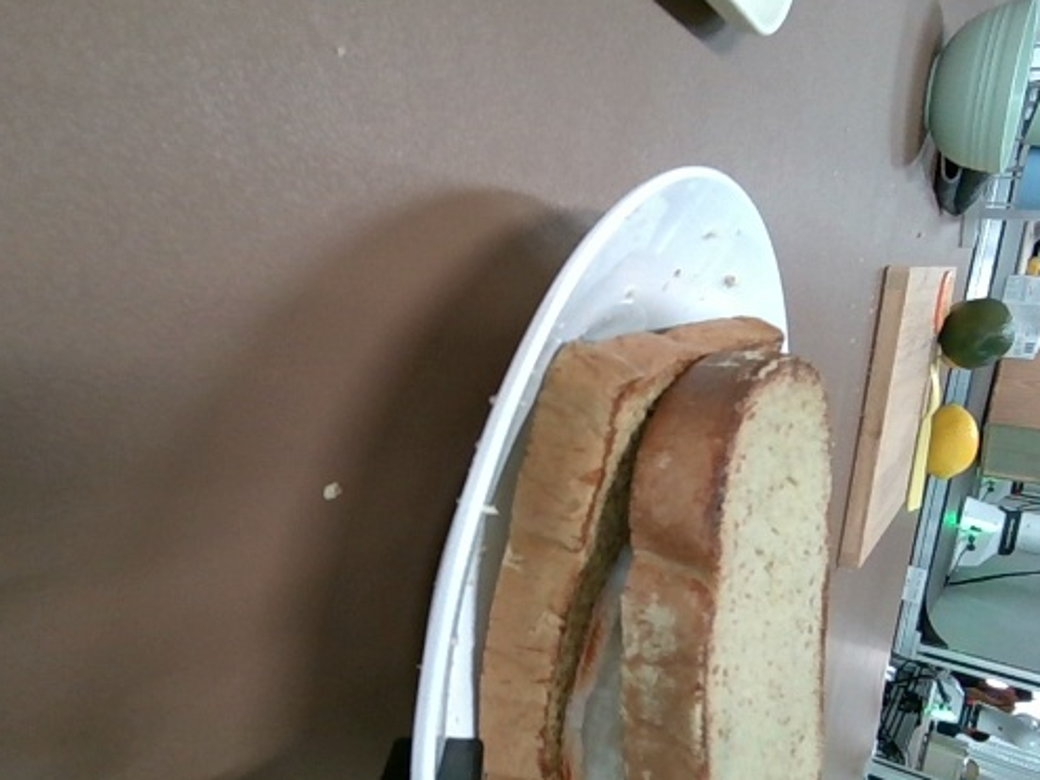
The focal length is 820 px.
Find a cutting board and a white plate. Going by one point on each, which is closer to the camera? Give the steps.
Cutting board: at (919, 291), depth ≈ 64.9 cm
White plate: at (767, 1), depth ≈ 25.9 cm
Depths: 25.9 < 64.9
Closer: white plate
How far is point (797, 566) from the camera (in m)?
0.19
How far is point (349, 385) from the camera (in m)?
0.15
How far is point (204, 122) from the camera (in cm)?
11.6
